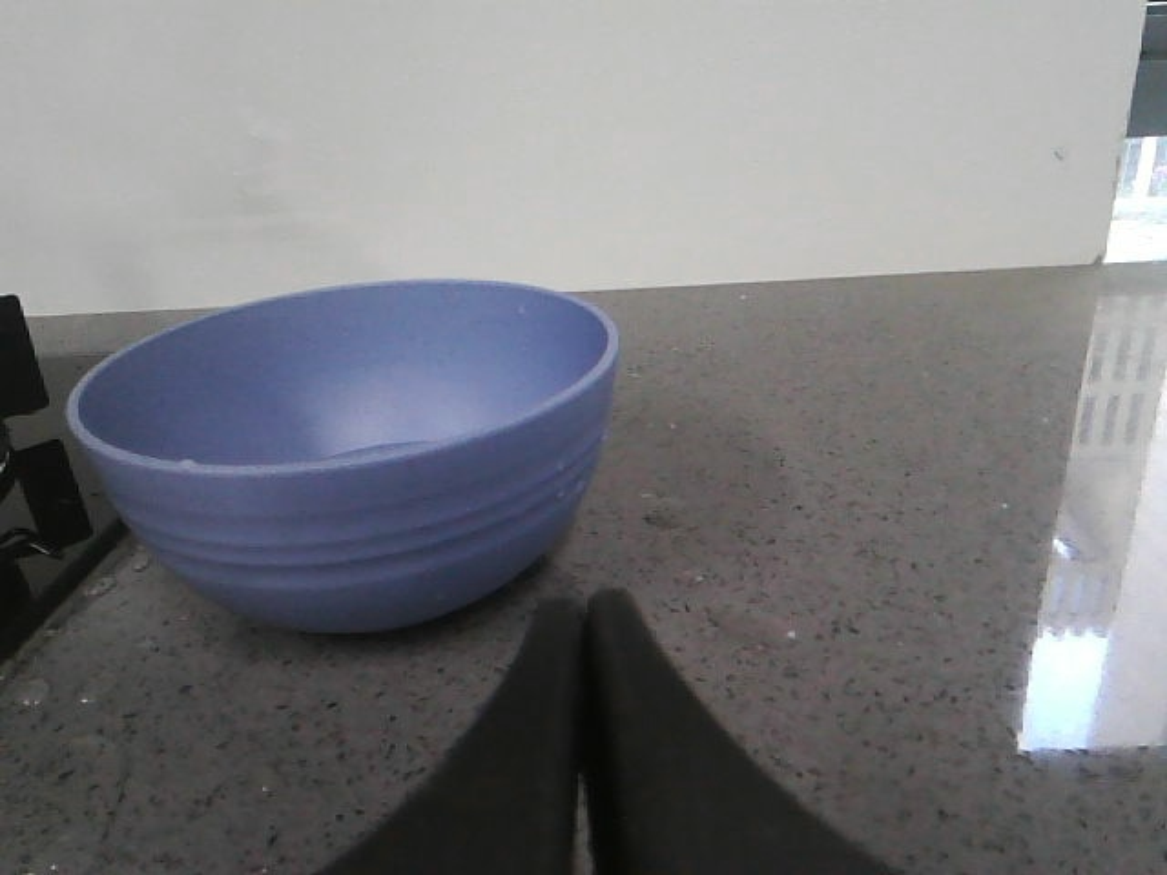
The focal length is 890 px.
(1) Would a 3 inches slot accommodate the bowl widthwise?
a) Yes b) No
Solution: b
(2) How far does the camera sit from the bowl?
a) 12.5 inches b) 4.0 inches c) 7.0 inches
Solution: a
